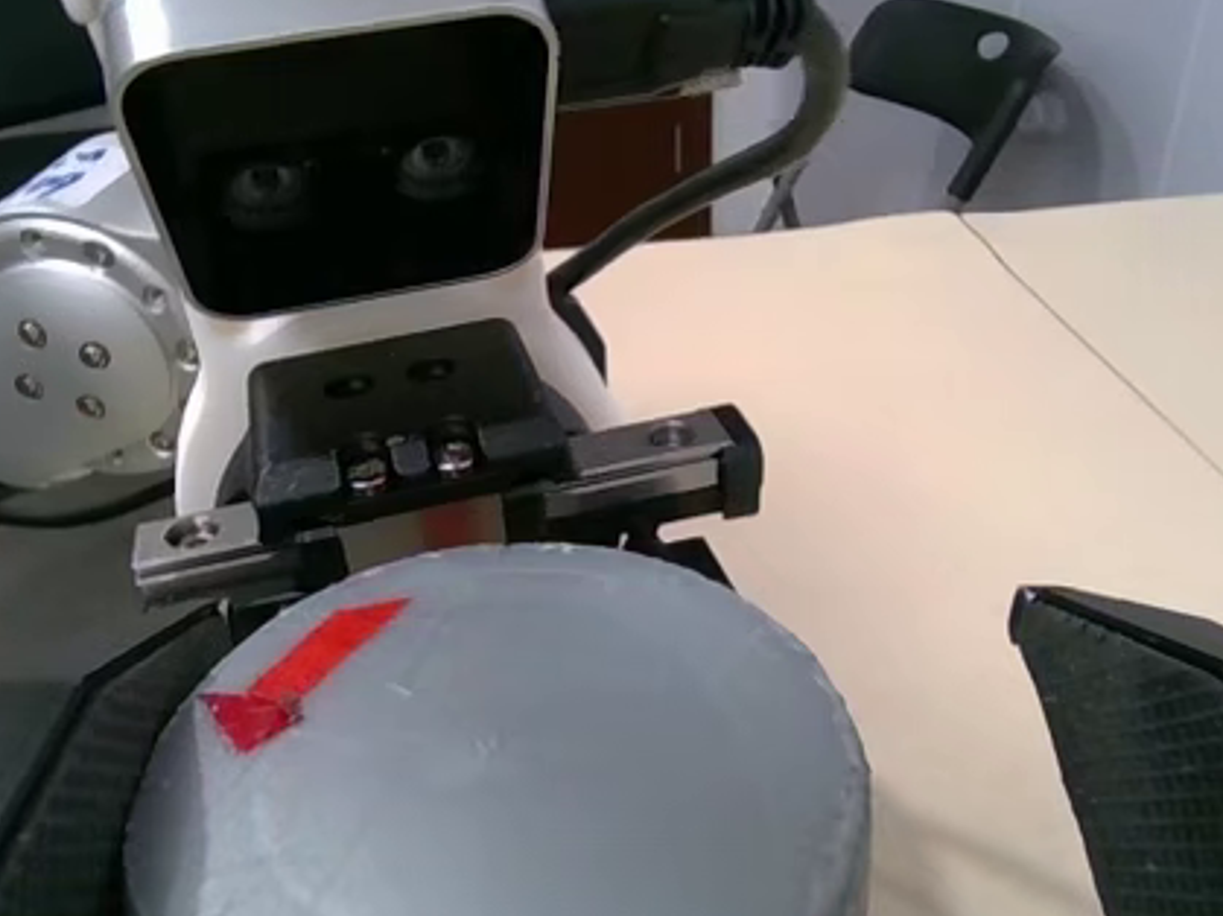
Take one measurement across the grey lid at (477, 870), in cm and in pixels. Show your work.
Real size ~ 4.7 cm
Opposite edges: (129, 870), (865, 870)
Size in the image = 865 - 129 = 736 px
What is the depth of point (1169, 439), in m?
0.425
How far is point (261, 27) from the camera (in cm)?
10.0
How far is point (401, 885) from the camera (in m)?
0.065
